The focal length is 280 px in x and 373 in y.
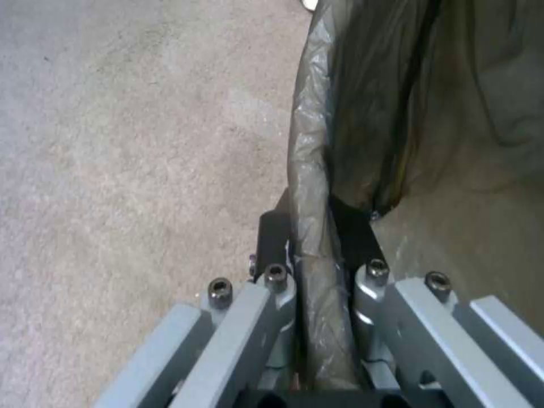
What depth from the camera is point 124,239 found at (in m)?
0.296

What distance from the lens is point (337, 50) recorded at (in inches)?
5.37

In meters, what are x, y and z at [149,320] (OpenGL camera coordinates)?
(-0.118, -0.083, -0.270)

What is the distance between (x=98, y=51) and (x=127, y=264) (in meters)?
0.250

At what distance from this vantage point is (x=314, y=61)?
0.438ft

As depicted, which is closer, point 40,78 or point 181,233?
point 181,233

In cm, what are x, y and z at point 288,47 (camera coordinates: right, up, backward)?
(2.7, 18.6, -43.7)

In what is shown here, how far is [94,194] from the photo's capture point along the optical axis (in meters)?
0.310

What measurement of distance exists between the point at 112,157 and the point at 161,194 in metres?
0.072

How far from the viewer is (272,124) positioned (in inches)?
14.83

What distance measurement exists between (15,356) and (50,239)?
0.083 metres

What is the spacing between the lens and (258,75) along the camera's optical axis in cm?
40.7

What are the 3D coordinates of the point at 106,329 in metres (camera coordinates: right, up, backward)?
(-0.155, -0.087, -0.262)

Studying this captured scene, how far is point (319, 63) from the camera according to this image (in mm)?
133

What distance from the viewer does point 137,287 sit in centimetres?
28.0

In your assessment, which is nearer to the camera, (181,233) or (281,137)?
(181,233)

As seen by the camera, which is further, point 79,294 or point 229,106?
point 229,106

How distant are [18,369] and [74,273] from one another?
70 mm

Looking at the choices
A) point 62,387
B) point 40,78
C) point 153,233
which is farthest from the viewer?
point 40,78

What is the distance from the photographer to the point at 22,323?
255 millimetres

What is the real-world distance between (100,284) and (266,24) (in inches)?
14.44

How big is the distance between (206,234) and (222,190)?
0.152 ft

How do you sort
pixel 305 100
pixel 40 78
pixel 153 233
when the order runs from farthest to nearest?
pixel 40 78, pixel 153 233, pixel 305 100
